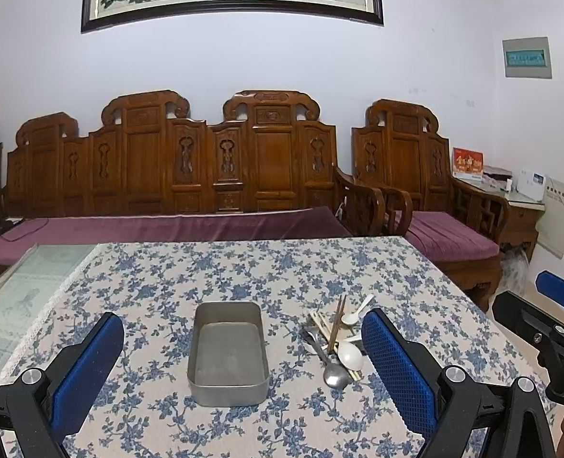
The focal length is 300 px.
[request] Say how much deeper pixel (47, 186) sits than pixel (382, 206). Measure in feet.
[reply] 1.0 feet
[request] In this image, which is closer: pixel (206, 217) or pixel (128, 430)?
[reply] Pixel (128, 430)
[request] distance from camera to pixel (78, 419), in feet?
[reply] 0.2 feet
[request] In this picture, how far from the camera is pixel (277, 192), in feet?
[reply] 5.1 feet
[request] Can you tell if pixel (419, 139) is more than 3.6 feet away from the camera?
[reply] Yep
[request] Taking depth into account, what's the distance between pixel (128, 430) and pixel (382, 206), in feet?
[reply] 3.4 feet
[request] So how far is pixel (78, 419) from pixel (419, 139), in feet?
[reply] 6.3 feet
